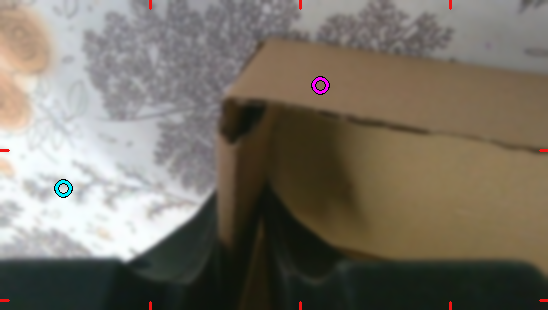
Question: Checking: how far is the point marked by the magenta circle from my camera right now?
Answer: about 8.1 centimeters

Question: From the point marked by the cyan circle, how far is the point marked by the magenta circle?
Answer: about 16.7 centimeters

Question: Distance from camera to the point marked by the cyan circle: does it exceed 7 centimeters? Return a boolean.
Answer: true

